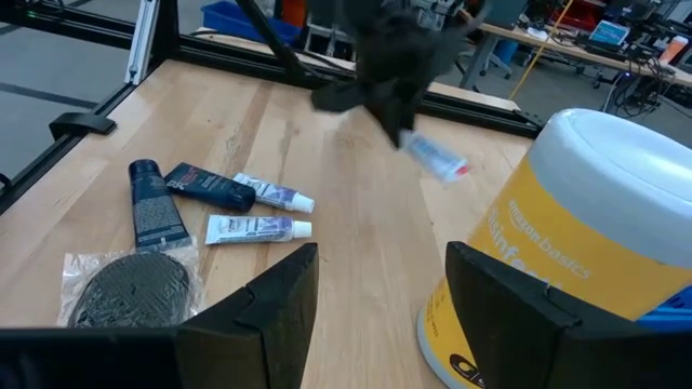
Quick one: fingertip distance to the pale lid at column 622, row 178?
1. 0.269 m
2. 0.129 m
2.

